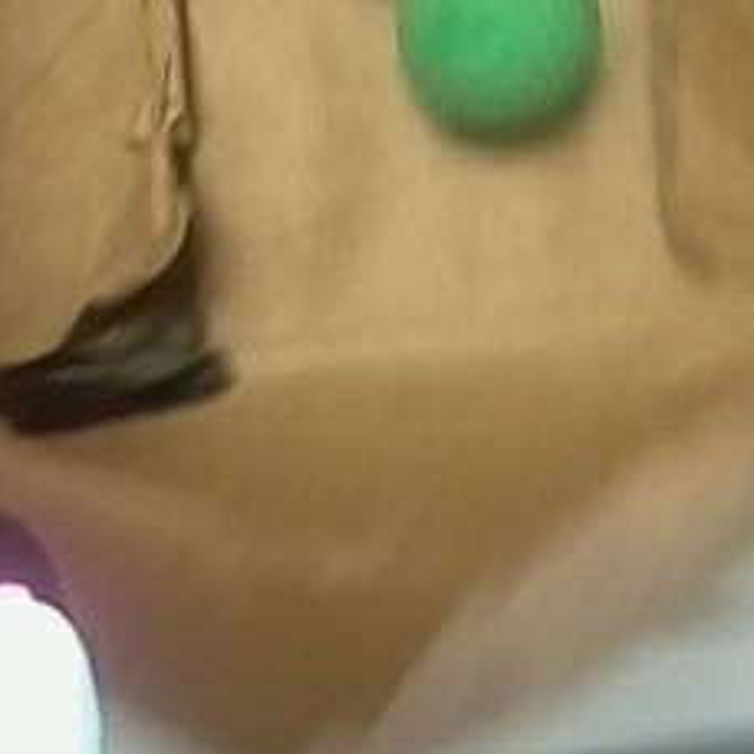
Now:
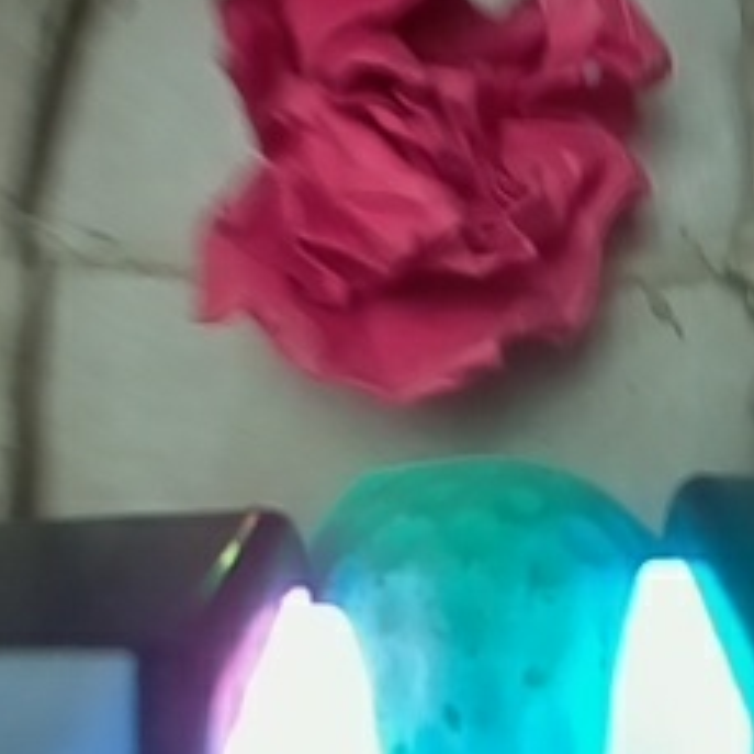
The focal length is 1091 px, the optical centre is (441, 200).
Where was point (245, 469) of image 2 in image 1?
[330, 42]
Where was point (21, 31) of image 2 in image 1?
out of view
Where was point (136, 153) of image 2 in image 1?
out of view
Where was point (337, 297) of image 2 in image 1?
out of view
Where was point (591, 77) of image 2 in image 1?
out of view
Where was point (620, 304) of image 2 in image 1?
out of view
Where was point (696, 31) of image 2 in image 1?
out of view
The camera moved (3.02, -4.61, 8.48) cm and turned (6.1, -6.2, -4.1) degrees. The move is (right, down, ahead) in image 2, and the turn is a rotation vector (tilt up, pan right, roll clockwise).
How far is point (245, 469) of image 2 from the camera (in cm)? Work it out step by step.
Same point in image 1: (330, 42)
Lens distortion: small
Corrected for the turn = (330, 42) rotated by (-6.1, 6.2, 4.1) degrees = (456, 156)
Parallax in y = 156 − 469 = -313 px
Pixels from centre = 156 − 200 = -44 px
Depth = (focal length × move down − pixels from centre × move ahead) ÷ parallax = (1091 × (-4.61) − (-44) × 8.48) ÷ (-313) = (-5029.51 − (-373.12)) ÷ (-313) = -4656.39 ÷ (-313) = 14.9 cm
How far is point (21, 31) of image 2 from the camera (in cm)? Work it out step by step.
Same point in image 1: out of view, so can't triangulate
Depth ≈ 15.5 cm
